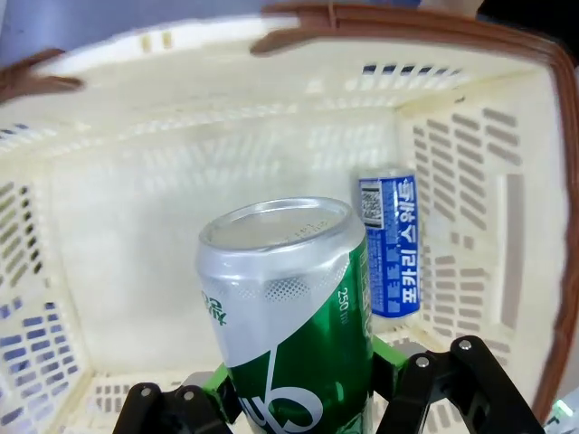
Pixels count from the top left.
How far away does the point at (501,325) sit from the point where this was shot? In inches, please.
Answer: around 7.4 inches
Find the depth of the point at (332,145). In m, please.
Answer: around 0.293 meters
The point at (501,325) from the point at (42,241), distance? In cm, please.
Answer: around 38.3 centimeters
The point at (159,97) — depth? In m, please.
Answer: around 0.153 meters
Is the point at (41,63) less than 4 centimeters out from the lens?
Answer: no
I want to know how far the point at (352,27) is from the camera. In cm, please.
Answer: around 10.4 centimeters
